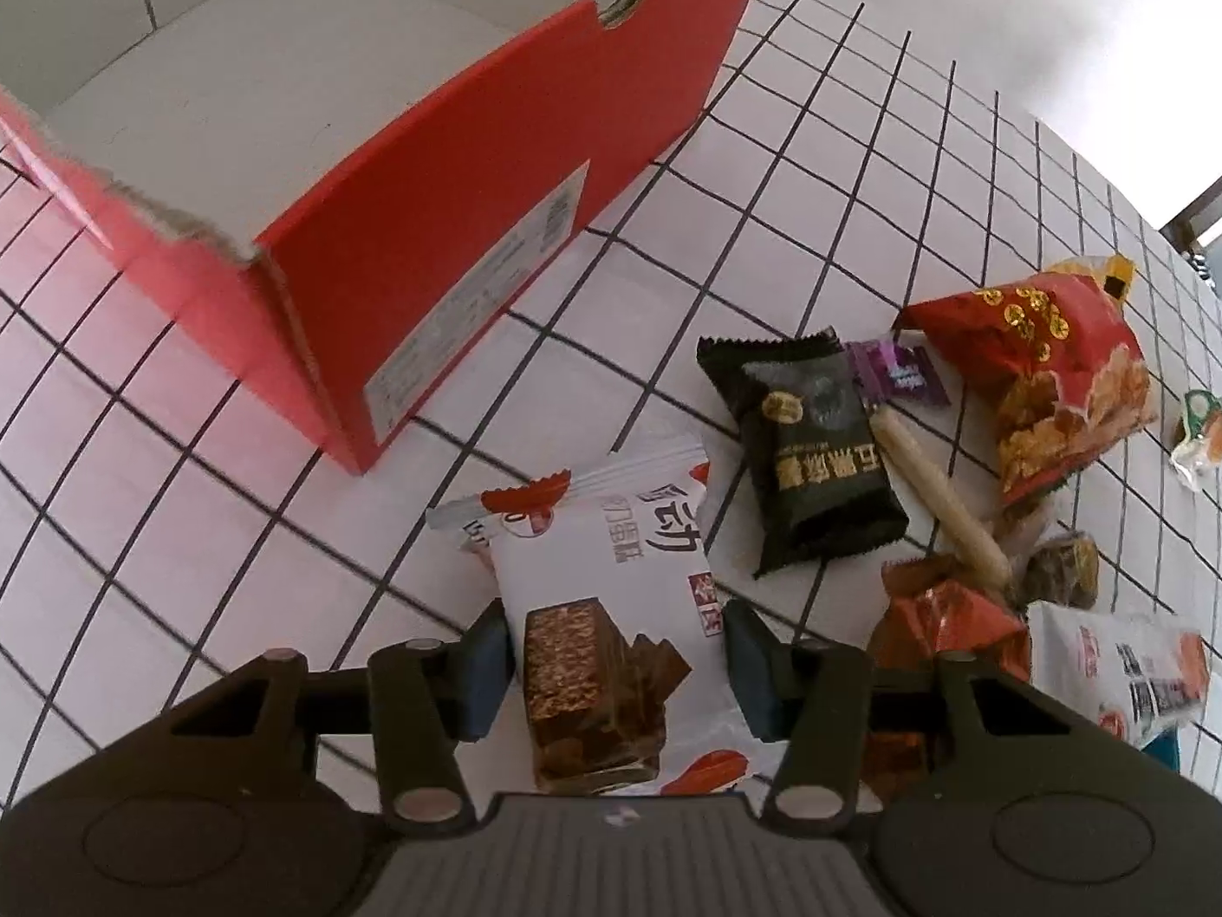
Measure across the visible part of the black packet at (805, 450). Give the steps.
True size ≈ 6.7 cm
Opposite edges: (775, 341), (834, 556)
Apparent size = √((834 − 775)² + (556 − 341)²) = 223 px
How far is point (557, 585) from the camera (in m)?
0.128
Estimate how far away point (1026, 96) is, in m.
0.790
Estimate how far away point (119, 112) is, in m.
0.194
